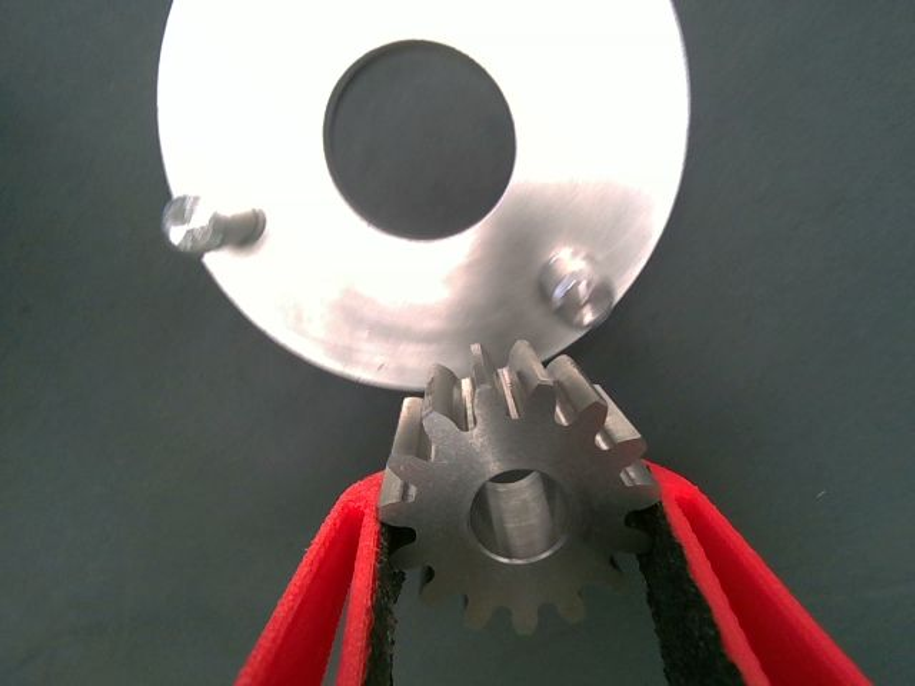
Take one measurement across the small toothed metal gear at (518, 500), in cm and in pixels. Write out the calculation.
Actual span ≈ 3.9 cm
Endpoints: (424, 398), (595, 582)
Span in the image = √((595 − 424)² + (582 − 398)²) = 251 px
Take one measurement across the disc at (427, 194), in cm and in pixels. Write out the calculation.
Actual span ≈ 13.3 cm
Endpoints: (176, 194), (674, 194)
Span in the image = 674 − 176 = 498 px
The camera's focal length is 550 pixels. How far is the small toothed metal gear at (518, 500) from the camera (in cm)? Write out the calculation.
Depth = focal length × actual span ÷ span in the image = 550 × 3.9 ÷ 251 = 8.5 cm
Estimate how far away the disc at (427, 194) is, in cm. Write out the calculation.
Depth = focal length × actual span ÷ span in the image = 550 × 13.3 ÷ 498 = 14.7 cm
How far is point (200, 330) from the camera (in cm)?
16.6
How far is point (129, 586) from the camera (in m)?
0.198
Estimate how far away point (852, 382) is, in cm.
16.6
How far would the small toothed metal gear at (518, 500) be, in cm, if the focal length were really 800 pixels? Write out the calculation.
Depth = focal length × actual span ÷ span in the image = 800 × 3.9 ÷ 251 = 12.4 cm
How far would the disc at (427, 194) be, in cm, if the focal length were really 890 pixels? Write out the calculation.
Depth = focal length × actual span ÷ span in the image = 890 × 13.3 ÷ 498 = 23.8 cm
